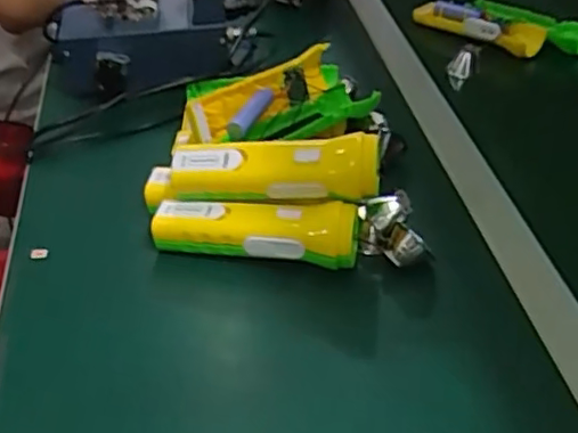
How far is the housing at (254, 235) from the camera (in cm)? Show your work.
Edge pixels: (150, 234), (357, 234)
Physical span ~ 16.7 cm
Span in the image = 357 - 150 = 207 px
Focal length ~ 670 px
Depth = focal length * physical span / span in the image = 670 * 16.7 / 207 = 54.1 cm
